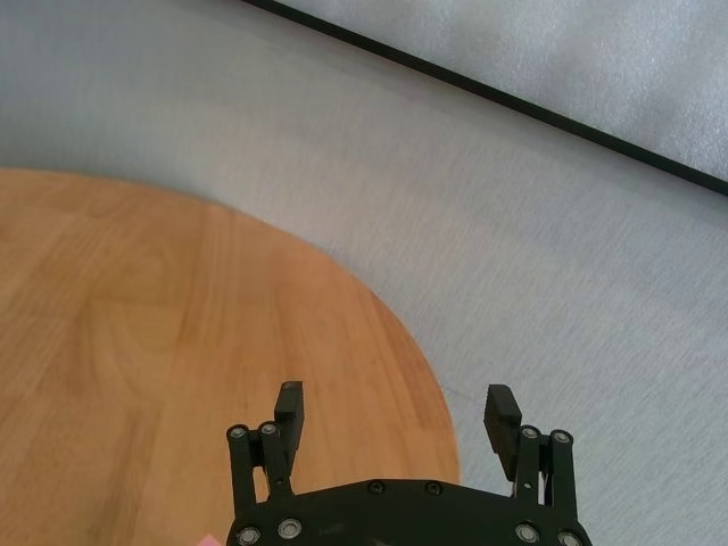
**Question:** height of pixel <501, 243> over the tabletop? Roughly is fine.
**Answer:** ~101 mm.

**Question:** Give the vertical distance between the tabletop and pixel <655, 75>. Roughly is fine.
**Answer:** ~306 mm.

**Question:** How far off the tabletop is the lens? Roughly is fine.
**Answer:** ~254 mm.

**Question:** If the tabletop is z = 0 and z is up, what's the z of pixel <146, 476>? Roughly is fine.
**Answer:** ~0 mm.

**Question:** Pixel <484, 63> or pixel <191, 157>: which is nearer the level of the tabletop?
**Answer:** Pixel <191, 157>.

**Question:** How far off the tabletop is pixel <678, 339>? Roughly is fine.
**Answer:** ~80 mm.

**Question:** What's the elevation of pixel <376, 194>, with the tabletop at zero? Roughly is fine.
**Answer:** ~94 mm.

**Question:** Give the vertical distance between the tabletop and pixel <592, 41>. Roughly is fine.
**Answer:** ~313 mm.

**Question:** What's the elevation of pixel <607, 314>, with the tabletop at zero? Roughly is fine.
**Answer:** ~73 mm.

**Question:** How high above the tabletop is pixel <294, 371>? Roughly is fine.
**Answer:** ~0 mm.

